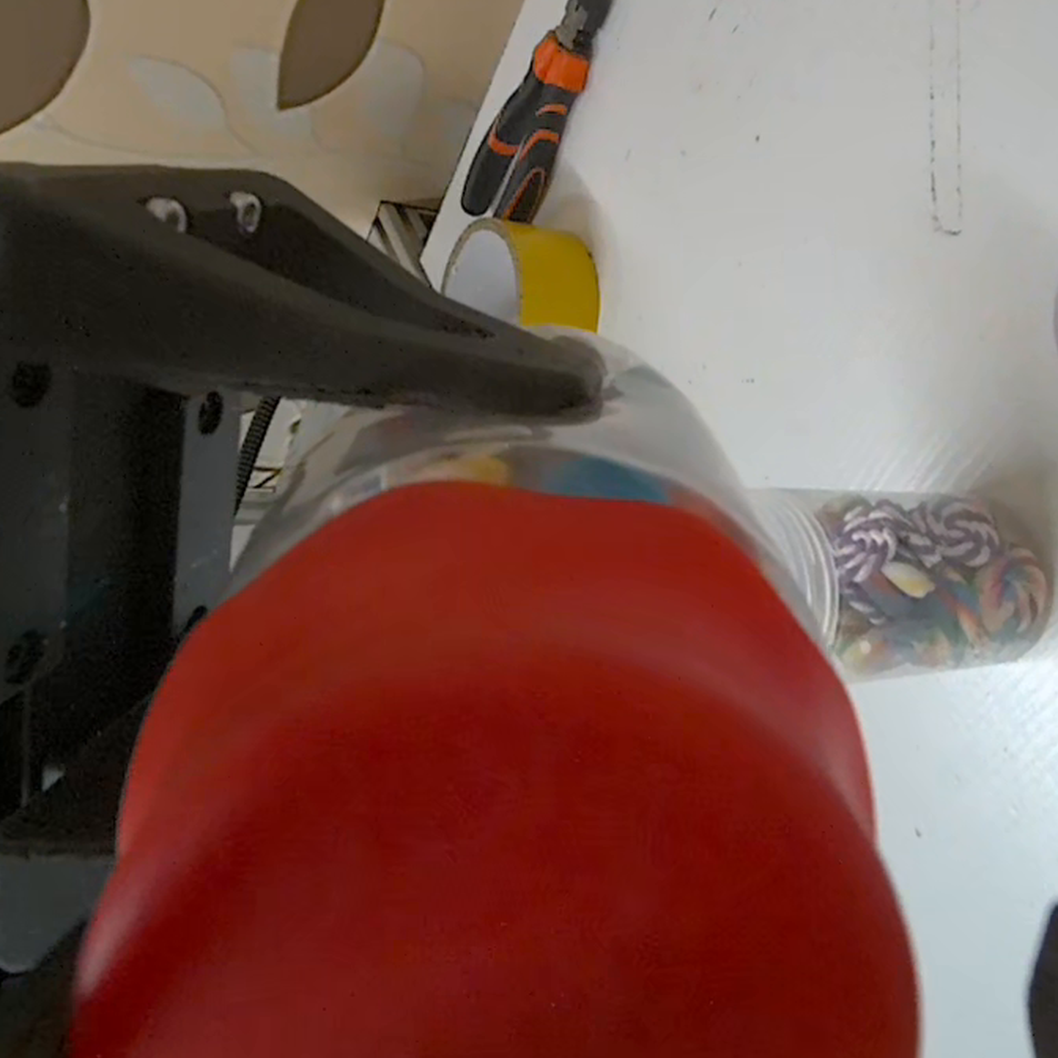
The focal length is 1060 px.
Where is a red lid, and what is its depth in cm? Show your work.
Position in the image: (495, 1032)
Opposite edges: (99, 913), (896, 913)
Size in pixels = 896 - 99 = 797 px
True size ≈ 5.7 cm
Distance from the camera = focal length * true size / size in pixels = 1060 * 5.7 / 797 = 7.6 cm
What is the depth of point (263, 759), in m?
0.07
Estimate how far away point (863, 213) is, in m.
0.41
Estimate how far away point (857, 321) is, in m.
0.41
